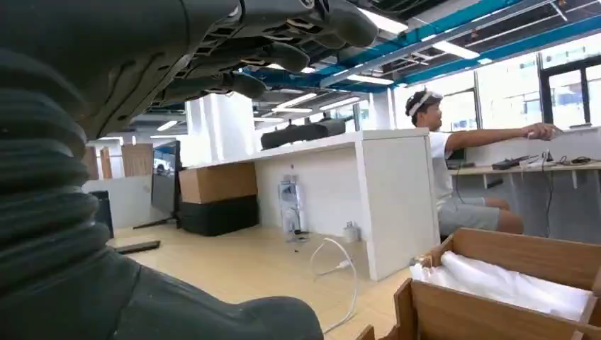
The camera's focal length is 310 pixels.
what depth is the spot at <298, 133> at 714 millimeters.
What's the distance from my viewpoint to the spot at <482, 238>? 236 millimeters.
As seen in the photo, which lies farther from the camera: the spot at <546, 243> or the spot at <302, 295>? The spot at <302, 295>.
